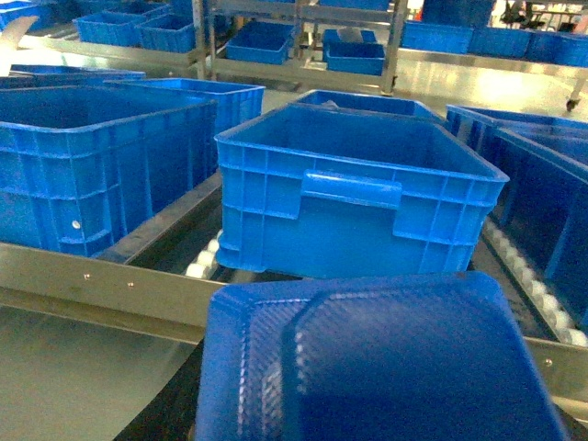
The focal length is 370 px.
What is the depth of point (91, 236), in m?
0.45
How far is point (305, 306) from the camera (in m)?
0.08
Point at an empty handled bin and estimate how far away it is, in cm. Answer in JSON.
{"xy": [355, 197], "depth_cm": 39.4}
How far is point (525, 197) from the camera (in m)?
0.61
